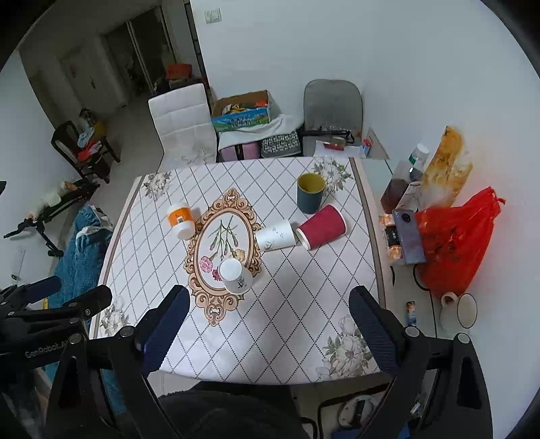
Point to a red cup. (321,227)
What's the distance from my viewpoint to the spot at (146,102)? 298.6 cm from the camera.
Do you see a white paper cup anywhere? Yes
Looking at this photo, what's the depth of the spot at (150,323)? Maybe 7.8 cm.
